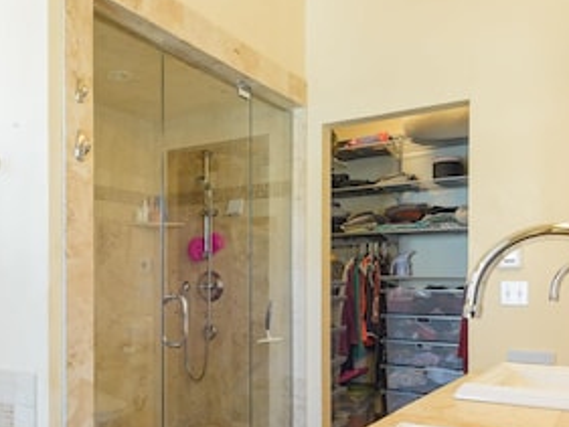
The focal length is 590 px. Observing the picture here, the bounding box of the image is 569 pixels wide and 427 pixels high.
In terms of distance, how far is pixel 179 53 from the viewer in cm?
256

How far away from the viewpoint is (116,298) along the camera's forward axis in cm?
237

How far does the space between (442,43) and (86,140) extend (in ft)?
6.11

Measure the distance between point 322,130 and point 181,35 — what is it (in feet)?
3.67

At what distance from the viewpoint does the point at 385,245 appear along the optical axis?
4.59m

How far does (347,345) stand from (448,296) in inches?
29.4

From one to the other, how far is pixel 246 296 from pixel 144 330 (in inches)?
29.5

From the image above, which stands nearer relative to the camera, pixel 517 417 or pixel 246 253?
pixel 517 417

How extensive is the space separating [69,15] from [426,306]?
10.3 ft

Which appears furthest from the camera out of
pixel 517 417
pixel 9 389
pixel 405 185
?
pixel 405 185

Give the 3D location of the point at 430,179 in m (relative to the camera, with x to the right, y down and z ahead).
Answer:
(0.99, -0.21, 4.45)

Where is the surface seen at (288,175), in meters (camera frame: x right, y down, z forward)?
(0.00, -0.20, 3.35)

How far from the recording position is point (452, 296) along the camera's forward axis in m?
4.18

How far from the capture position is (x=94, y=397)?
1859 millimetres

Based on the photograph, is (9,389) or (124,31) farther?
(124,31)

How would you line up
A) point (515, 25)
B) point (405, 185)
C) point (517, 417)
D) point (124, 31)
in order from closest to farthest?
point (517, 417) < point (124, 31) < point (515, 25) < point (405, 185)

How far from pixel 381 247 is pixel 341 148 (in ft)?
2.60

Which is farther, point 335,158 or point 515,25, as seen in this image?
point 335,158

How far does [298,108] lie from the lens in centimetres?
334

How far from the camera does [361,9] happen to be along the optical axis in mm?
3287

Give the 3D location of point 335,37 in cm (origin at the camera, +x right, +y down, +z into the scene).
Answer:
(23, -90, 334)

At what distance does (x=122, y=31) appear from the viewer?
2.27m

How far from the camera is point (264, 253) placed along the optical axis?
3289mm
